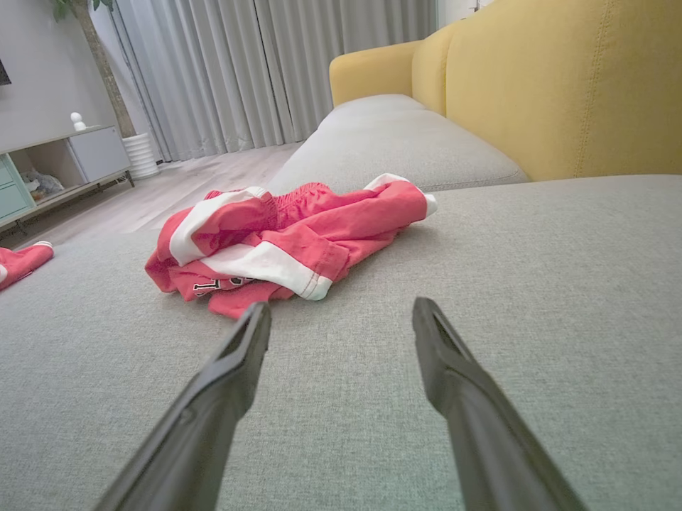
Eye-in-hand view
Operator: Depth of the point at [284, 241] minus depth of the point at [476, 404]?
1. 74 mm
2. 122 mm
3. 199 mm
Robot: 3
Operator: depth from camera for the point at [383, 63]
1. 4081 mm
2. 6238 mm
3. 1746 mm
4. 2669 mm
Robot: 4
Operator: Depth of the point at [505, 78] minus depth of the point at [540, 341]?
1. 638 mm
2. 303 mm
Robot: 1
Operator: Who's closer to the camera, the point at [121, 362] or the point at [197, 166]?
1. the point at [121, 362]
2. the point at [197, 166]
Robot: 1
